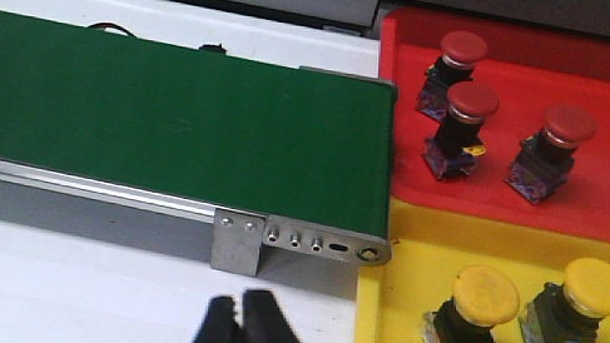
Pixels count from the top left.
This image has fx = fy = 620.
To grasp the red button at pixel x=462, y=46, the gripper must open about 35 millimetres.
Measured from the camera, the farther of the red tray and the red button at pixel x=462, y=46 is the red tray.
